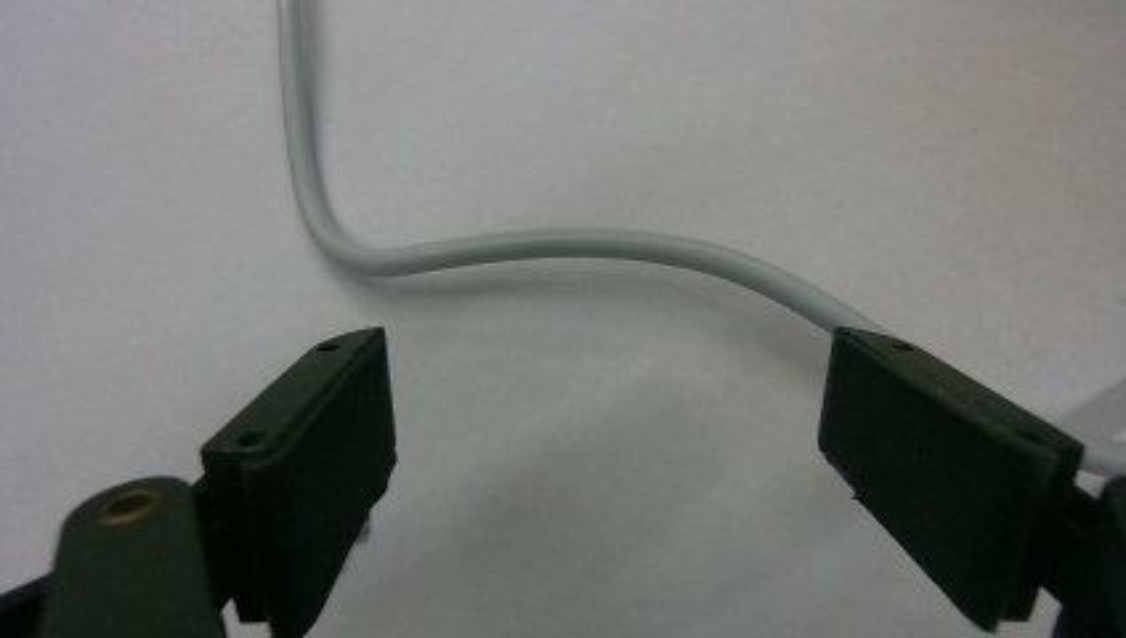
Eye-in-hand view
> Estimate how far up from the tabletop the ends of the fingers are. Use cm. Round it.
about 3 cm
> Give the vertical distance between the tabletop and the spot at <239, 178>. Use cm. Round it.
about 0 cm
